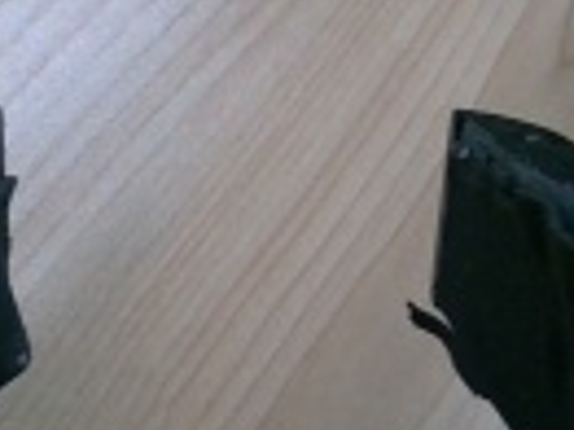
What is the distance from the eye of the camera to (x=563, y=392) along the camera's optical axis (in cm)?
8.6

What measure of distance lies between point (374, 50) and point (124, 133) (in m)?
0.05

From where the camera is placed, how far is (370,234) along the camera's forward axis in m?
0.17

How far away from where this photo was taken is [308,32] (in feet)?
0.59

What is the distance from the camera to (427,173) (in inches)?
7.08

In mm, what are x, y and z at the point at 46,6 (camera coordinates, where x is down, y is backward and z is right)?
(-37, -162, -43)

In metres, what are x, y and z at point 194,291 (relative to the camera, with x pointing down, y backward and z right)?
(0.012, -0.156, -0.016)

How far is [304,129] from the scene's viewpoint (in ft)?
0.57

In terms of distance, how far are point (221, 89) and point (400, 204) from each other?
38 mm

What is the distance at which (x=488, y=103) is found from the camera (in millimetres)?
190

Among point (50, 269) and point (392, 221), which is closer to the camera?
point (50, 269)

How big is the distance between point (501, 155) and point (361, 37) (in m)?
0.09

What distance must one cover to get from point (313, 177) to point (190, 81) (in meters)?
0.03

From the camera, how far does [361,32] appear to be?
0.18 meters

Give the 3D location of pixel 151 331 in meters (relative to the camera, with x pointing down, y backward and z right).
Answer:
(0.018, -0.151, -0.022)

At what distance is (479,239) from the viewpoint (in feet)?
0.33

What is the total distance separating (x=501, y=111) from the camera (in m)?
0.19

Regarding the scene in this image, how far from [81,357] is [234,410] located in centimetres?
2.6

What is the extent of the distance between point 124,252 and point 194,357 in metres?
0.02
